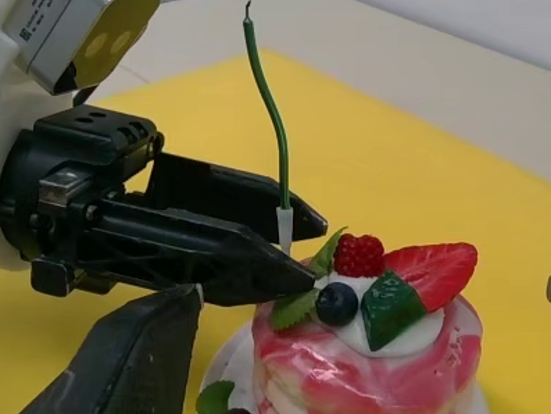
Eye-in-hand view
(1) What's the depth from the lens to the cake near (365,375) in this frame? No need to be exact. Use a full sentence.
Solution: The distance from the camera to the cake near (365,375) is 17cm.
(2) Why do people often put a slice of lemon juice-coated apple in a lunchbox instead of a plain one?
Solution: The lemon juice slows the cut apple from turning brown.
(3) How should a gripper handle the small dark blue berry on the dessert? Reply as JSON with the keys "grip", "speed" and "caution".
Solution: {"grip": "light pinch from the sides", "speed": "slow", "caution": "avoid squashing the berry or disturbing the toppings around it"}
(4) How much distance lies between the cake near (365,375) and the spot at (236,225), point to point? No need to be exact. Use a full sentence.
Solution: The estimated distance from the spot at (236,225) to the cake near (365,375) is 6cm.
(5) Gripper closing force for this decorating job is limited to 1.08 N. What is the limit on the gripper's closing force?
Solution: 1.08 N
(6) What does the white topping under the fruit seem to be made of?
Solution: It looks like whipped cream or a similar soft white cream.
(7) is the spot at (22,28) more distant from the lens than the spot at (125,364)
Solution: yes
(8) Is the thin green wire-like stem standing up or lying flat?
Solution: Standing roughly upright
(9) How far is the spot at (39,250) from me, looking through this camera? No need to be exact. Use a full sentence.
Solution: The image puts the spot at (39,250) at a depth of 19cm.
